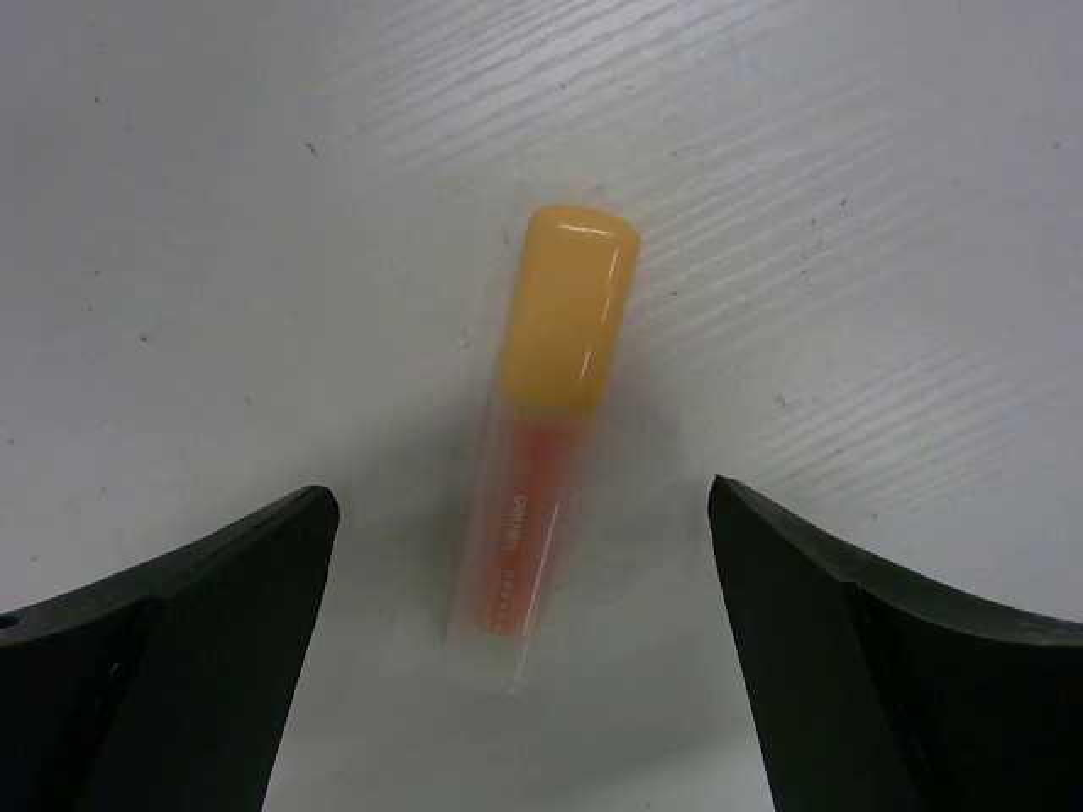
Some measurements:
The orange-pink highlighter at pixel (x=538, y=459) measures 0.024 m across.
